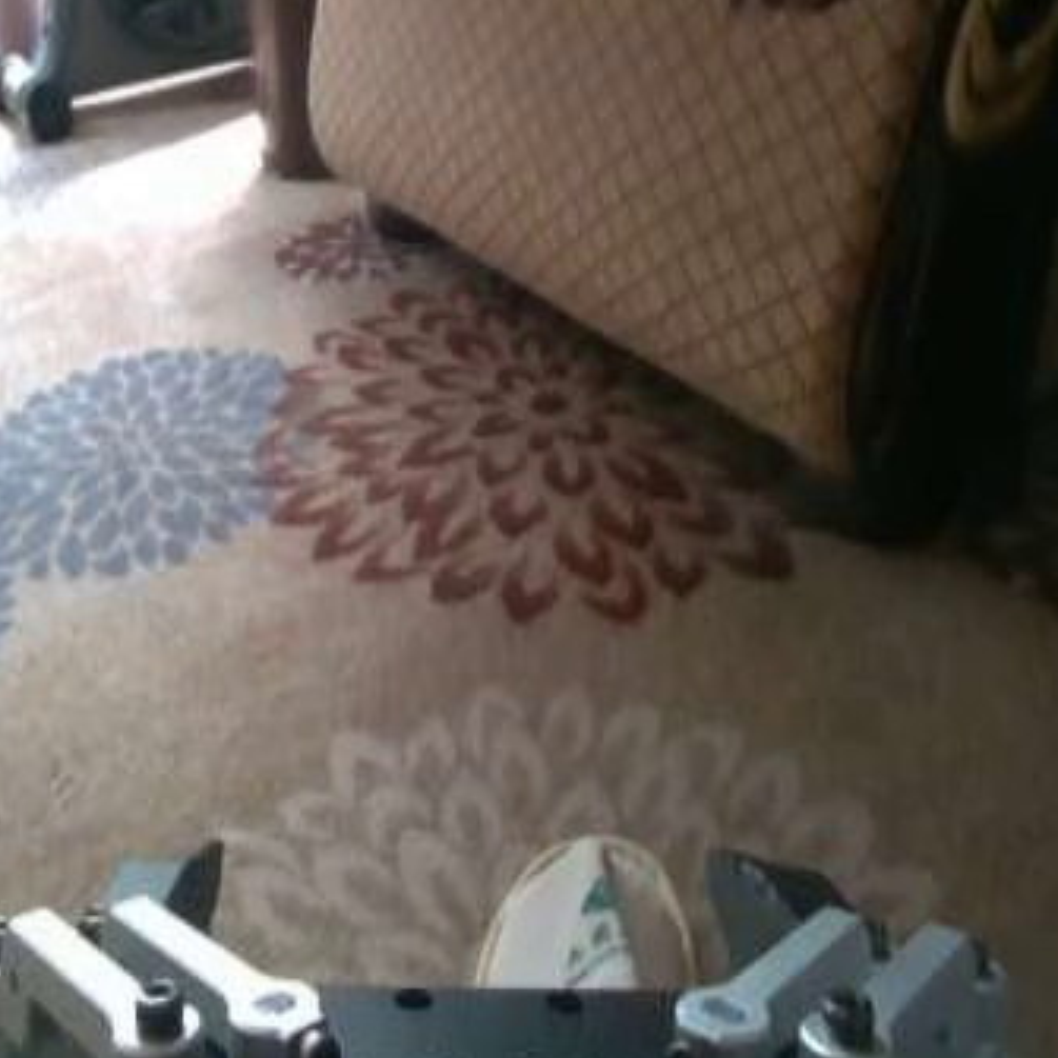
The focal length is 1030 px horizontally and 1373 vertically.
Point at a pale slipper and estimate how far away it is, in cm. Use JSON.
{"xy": [595, 920], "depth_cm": 48.0}
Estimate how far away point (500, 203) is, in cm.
100.4
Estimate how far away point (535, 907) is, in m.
0.507
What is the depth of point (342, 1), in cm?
124.1
